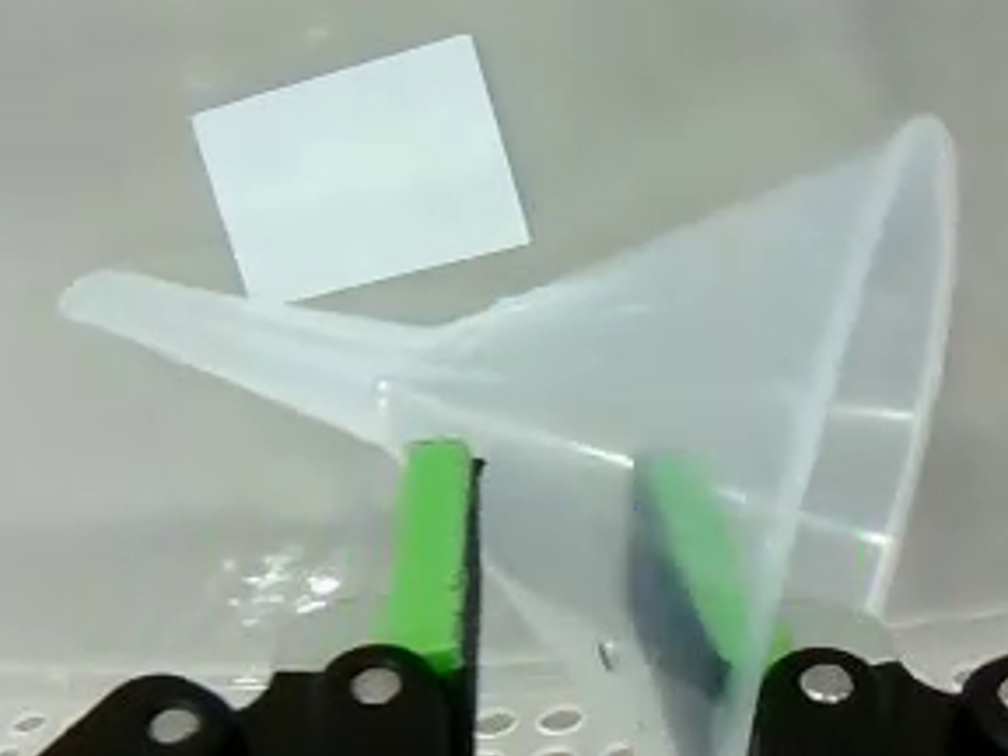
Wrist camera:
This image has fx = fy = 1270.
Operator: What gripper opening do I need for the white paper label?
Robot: About 0.036 m across.
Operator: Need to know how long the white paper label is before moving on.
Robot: It's 0.051 m long.
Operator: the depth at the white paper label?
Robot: The white paper label sits about 0.212 m away.
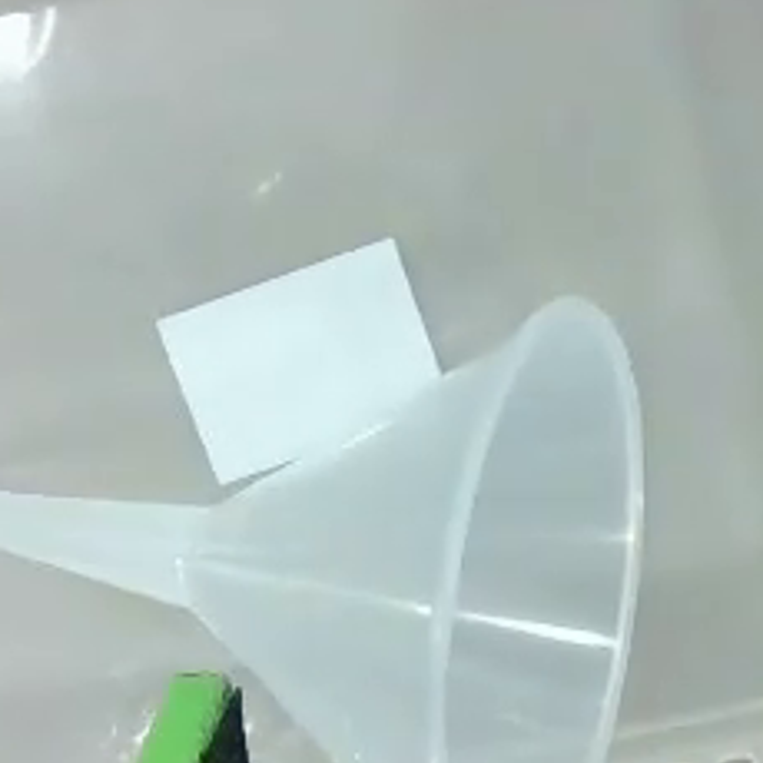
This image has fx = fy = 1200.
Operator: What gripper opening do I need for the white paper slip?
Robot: About 0.035 m across.
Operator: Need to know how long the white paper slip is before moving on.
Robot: It's 0.051 m long.
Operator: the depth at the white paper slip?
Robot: The white paper slip sits about 0.236 m away.
